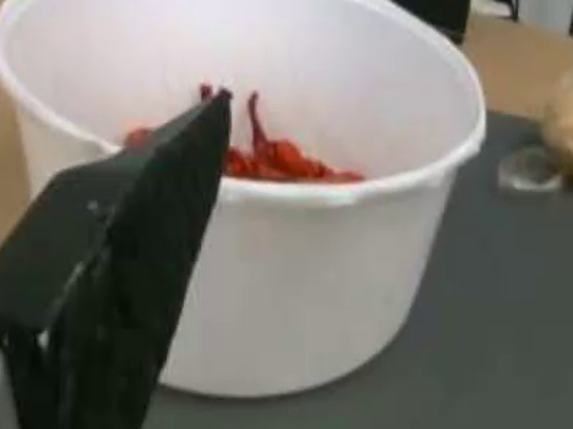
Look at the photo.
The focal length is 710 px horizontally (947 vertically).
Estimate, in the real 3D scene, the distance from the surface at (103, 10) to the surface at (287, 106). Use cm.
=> 11.5 centimetres.
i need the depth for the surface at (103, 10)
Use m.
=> 0.411 metres.
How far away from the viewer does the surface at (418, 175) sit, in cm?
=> 27.6 centimetres.
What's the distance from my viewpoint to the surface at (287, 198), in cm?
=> 25.7 centimetres.
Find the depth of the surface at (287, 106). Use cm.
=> 45.9 centimetres.
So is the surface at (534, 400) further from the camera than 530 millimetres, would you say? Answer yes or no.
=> No.
